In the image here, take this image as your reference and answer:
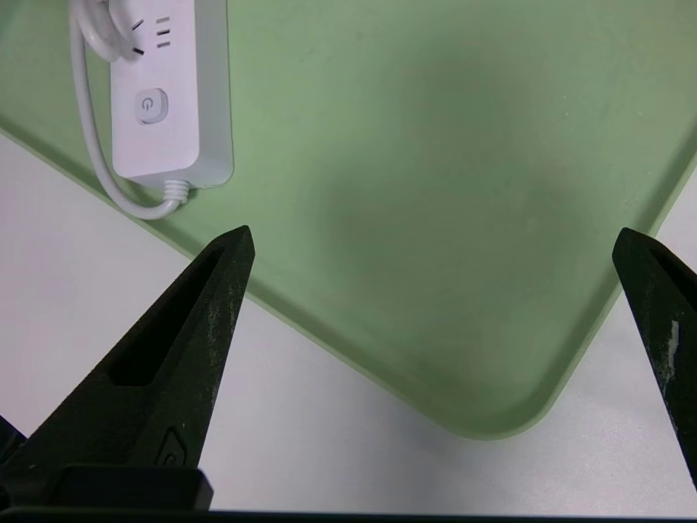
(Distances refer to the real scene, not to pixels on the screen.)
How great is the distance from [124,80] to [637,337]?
268 mm

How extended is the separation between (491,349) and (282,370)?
0.341ft

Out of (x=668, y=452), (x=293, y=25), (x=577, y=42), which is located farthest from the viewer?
(x=293, y=25)

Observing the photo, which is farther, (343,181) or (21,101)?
(21,101)

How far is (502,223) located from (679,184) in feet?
0.248

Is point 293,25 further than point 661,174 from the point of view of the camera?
Yes

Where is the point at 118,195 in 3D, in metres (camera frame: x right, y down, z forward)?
(-0.117, -0.034, 0.253)

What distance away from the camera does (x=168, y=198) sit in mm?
244

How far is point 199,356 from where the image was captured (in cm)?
8.8

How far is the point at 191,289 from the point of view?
0.321 ft

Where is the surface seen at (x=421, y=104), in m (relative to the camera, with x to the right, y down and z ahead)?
(0.036, -0.076, 0.228)

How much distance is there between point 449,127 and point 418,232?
52 millimetres

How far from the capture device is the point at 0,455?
43.5 cm

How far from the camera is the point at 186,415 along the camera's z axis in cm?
8.3

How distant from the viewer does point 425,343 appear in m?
0.218

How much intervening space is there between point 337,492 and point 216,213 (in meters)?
0.154

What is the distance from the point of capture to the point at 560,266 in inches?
7.99

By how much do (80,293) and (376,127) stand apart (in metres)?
0.191

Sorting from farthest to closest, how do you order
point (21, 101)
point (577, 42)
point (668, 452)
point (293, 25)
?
point (21, 101)
point (293, 25)
point (577, 42)
point (668, 452)

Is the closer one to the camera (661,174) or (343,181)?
(661,174)

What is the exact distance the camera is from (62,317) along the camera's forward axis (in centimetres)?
28.3

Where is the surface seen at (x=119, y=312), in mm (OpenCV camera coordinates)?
(-126, 28, 272)

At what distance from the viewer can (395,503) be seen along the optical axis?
8.60 inches
